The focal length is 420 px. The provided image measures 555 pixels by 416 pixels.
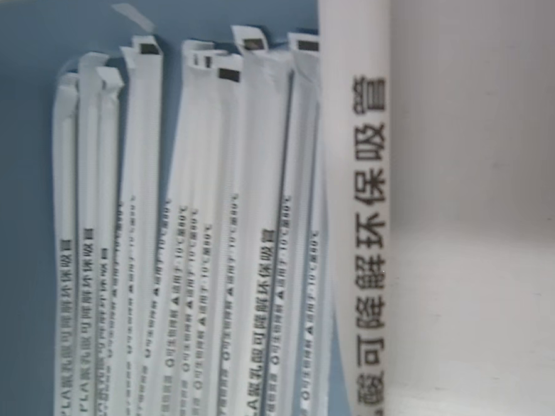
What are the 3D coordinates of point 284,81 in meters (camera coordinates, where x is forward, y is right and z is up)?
(0.199, 0.005, 0.053)

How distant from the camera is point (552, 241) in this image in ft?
0.520

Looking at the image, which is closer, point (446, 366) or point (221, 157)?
point (446, 366)

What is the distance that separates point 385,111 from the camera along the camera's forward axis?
7.4cm

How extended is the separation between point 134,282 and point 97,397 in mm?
61

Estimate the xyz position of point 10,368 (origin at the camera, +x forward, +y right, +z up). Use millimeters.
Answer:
(240, -131, -77)

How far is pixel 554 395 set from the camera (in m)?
0.156

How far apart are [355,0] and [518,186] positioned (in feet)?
0.418

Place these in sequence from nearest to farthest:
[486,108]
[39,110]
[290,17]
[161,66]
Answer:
[486,108], [290,17], [161,66], [39,110]

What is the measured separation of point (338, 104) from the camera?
7.7 centimetres

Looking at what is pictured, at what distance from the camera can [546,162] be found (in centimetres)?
16.0

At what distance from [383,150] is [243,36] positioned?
0.150 meters

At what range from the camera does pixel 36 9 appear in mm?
226

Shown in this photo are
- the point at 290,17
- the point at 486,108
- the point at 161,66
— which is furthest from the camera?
the point at 161,66

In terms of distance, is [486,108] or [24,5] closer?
[486,108]

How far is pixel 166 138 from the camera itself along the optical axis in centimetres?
22.2

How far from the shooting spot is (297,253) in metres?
0.196

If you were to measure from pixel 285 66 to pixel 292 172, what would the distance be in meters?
0.045

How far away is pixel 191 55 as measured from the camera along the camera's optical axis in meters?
0.214

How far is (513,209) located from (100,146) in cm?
19.9

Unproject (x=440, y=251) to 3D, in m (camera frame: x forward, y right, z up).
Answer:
(0.176, 0.073, -0.018)

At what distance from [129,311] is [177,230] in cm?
4.6

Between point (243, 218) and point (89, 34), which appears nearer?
point (243, 218)
